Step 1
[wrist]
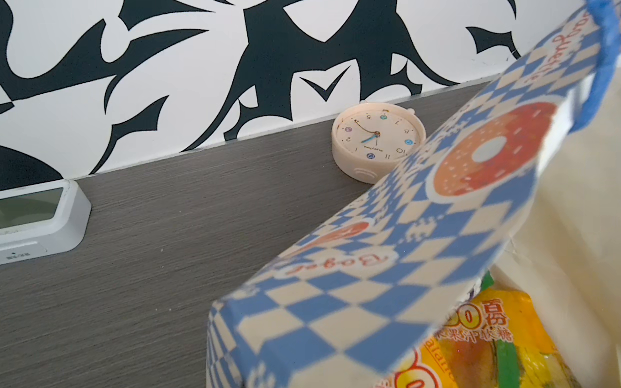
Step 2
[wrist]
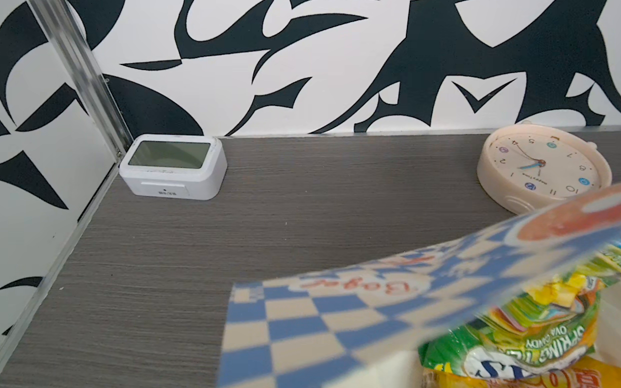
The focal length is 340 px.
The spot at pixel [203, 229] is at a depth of 422 mm.
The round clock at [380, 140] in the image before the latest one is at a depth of 467 mm.
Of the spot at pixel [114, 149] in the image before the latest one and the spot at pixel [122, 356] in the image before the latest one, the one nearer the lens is the spot at pixel [122, 356] in the image before the latest one.
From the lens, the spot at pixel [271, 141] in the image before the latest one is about 514 mm away.
